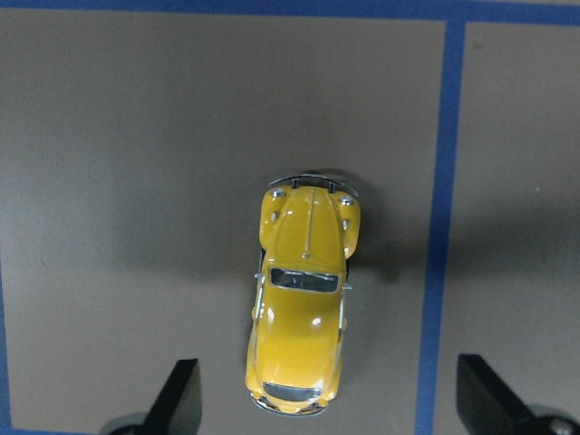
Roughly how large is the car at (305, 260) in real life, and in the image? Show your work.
Real size ≈ 12.1 cm
Endpoints: (291, 414), (314, 174)
Size in pixels = √((314 − 291)² + (414 − 174)²) = 241 px
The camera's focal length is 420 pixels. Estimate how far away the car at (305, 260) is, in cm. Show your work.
Distance = focal length × real size / size in pixels = 420 × 12.1 / 241 = 21.1 cm
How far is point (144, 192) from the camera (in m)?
0.220
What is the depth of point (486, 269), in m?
0.219
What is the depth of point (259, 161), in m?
0.216
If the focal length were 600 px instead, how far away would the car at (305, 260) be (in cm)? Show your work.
Distance = focal length × real size / size in pixels = 600 × 12.1 / 241 = 30.1 cm
